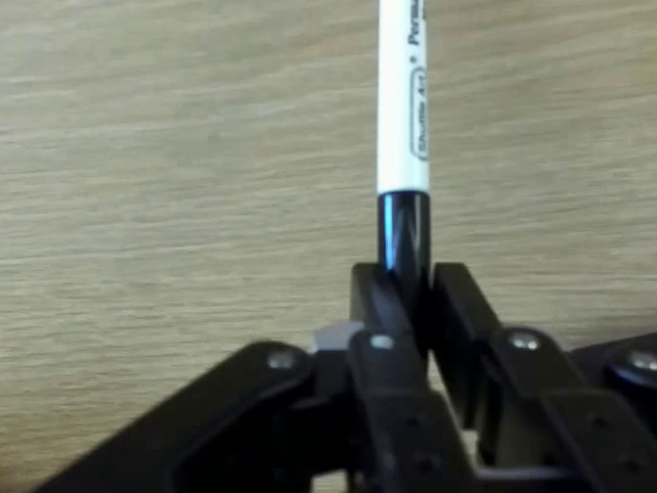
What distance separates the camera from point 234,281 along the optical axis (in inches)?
8.99

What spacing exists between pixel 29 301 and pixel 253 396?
0.502 feet

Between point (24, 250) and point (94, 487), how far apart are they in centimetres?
16.1

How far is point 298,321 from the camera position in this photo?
0.229m

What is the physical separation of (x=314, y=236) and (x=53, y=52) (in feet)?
0.328

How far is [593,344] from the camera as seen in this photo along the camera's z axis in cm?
21.4

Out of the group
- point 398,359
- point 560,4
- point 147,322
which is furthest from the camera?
point 147,322

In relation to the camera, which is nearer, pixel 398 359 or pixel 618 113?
pixel 398 359

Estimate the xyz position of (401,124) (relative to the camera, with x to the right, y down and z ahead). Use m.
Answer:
(0.017, -0.029, 0.169)

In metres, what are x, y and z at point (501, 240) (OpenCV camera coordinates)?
(0.052, -0.002, 0.220)

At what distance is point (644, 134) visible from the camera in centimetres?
21.1

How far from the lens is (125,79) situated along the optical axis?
8.62 inches

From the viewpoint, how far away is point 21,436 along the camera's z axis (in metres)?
0.244

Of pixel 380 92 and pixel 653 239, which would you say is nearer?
pixel 380 92

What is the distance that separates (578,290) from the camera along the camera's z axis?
0.725ft

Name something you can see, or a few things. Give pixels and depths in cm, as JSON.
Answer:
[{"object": "marker", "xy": [403, 55], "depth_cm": 17.0}]

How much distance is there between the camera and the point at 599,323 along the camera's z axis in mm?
222

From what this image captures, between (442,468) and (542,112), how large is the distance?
0.147m
